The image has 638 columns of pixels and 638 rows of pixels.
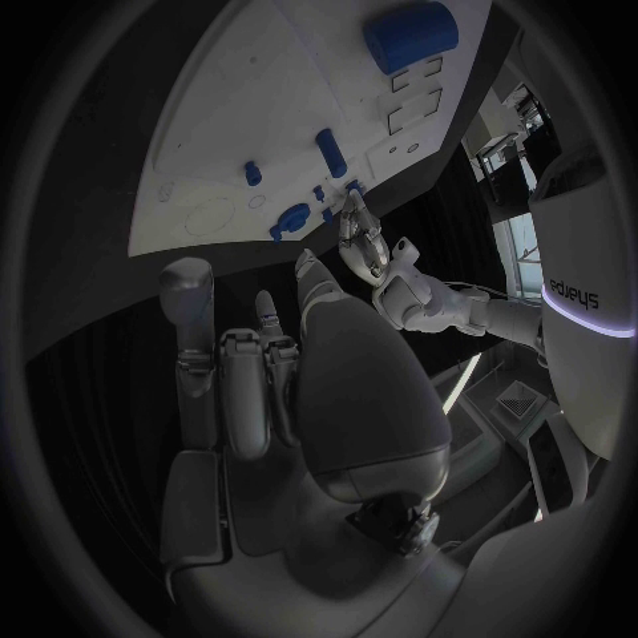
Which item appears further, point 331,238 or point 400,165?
point 331,238

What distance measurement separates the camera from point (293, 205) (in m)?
0.268

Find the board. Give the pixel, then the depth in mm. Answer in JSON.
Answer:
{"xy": [226, 133], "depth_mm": 86}

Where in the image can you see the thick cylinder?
[408,32]

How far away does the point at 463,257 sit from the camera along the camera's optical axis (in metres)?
1.167

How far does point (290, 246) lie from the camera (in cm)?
48.2

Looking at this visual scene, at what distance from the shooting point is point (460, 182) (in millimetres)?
1001

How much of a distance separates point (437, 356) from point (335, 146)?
61.60 inches

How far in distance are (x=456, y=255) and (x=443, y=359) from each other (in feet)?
2.347

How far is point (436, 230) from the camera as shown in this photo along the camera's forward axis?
123.5 centimetres

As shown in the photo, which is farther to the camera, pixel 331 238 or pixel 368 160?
pixel 331 238

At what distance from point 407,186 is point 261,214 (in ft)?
1.485

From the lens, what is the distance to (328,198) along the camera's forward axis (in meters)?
0.307

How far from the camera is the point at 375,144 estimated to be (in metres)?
0.195

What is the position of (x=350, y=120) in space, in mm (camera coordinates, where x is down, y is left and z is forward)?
(-164, -37, 139)

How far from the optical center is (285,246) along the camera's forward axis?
0.459m

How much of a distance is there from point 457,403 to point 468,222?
5.760 ft

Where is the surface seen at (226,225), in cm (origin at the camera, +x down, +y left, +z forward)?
(-10.1, 11.9, 21.3)

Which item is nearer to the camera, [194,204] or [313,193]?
[194,204]
